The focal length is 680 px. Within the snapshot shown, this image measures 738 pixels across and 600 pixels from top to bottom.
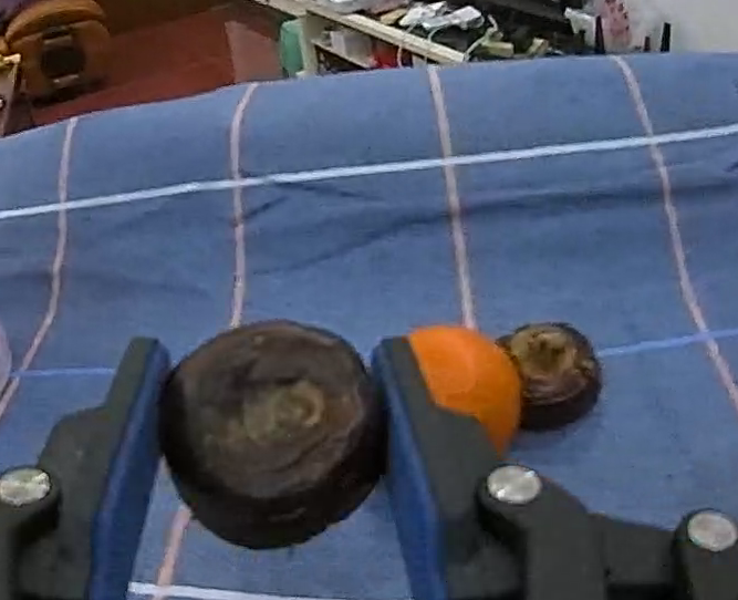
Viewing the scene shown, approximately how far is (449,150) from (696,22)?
1.327 m

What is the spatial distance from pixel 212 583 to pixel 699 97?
0.893 feet

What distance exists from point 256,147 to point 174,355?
98mm

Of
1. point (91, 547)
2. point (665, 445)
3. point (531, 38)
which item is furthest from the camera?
point (531, 38)

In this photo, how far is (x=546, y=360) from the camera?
21.2 centimetres

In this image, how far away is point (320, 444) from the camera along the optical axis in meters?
0.103

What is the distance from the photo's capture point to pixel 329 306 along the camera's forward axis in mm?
266

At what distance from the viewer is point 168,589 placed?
0.569ft

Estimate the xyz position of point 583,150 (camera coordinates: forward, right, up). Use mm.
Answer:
(272, 92, 60)

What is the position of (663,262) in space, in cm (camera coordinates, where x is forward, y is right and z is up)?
(25.9, 12.1, 1.1)

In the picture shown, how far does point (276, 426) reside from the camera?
0.104 meters

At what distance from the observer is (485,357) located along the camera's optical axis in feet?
0.626

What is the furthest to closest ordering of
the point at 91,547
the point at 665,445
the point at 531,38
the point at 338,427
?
the point at 531,38, the point at 665,445, the point at 338,427, the point at 91,547

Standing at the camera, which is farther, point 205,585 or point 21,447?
point 21,447

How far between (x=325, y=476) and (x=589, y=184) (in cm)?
20.6

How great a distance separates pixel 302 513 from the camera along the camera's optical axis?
101 mm

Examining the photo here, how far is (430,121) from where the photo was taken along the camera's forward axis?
0.283 meters

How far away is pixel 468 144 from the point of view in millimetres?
278

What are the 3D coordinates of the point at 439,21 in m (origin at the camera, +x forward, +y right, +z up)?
(1.676, 0.202, 0.723)

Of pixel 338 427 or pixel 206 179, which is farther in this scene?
pixel 206 179

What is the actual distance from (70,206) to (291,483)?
0.247m

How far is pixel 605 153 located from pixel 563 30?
129.6 centimetres
